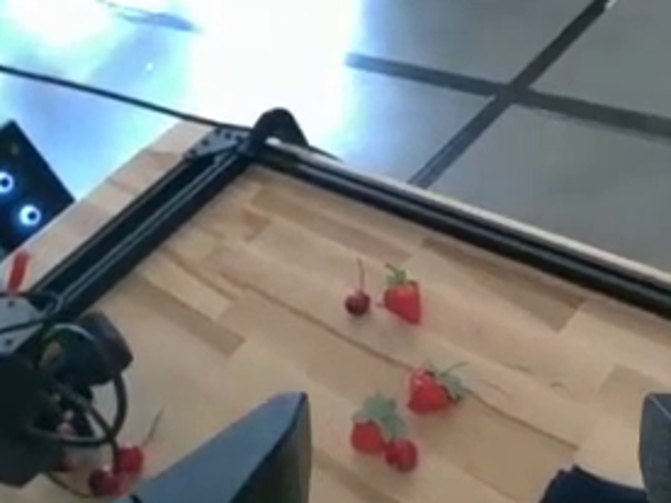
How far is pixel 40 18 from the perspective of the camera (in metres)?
4.329

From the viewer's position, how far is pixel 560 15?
8.499ft

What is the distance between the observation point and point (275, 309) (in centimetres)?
74.4

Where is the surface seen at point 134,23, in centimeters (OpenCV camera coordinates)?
(-90.8, -104.8, 381.7)

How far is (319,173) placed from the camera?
860mm

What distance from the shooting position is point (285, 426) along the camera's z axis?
0.091m

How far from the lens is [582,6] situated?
2591 millimetres

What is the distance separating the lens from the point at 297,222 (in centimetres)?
82.7

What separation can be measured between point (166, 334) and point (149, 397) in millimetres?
75

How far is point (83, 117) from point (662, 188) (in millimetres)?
2301

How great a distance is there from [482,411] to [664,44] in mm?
2054

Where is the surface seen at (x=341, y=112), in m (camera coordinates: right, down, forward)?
(0.028, -0.454, 2.646)

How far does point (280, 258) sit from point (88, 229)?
273 millimetres

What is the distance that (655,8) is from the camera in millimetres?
2435

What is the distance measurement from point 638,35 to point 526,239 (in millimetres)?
1978

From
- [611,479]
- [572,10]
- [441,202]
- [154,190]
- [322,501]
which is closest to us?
[611,479]

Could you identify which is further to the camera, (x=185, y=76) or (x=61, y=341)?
(x=185, y=76)

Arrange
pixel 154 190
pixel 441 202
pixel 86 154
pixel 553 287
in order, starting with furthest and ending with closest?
1. pixel 86 154
2. pixel 154 190
3. pixel 441 202
4. pixel 553 287

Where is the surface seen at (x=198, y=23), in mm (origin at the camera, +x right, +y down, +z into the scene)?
(-583, -990, 3577)

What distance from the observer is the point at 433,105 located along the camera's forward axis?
248.1 cm

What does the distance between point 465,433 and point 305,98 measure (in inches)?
91.59

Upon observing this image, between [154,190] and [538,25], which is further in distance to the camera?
[538,25]

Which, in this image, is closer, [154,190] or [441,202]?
[441,202]
